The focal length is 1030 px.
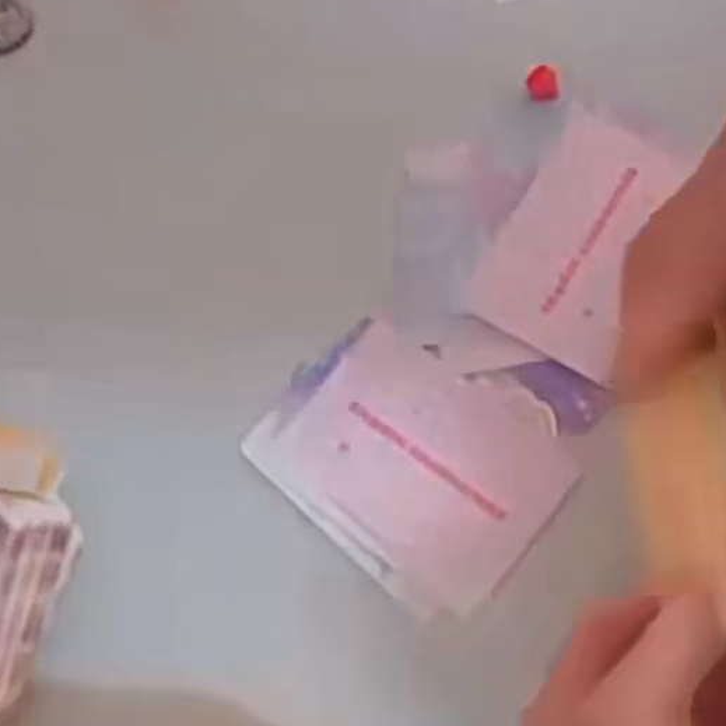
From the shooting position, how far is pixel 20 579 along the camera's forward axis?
318 mm

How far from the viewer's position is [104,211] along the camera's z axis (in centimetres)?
39.6

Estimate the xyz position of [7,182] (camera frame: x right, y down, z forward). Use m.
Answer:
(-0.126, -0.065, 0.406)

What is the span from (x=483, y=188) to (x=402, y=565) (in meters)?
0.14

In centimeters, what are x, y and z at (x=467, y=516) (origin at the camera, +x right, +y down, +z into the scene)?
(3.5, 5.0, 33.1)

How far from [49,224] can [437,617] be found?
20.2cm

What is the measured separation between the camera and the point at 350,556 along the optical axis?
1.094ft

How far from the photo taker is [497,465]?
334 millimetres

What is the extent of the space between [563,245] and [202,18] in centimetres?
16.2

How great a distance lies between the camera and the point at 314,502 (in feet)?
1.12

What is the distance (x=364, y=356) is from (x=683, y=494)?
14.4 centimetres

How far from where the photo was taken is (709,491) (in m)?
0.23

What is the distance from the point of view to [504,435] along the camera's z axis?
1.101 ft

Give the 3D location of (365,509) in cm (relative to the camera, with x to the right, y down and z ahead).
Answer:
(0.2, 4.8, 33.7)

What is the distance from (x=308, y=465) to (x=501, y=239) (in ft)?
0.33

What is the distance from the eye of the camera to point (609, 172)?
357 millimetres

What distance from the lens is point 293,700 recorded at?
32.7 centimetres
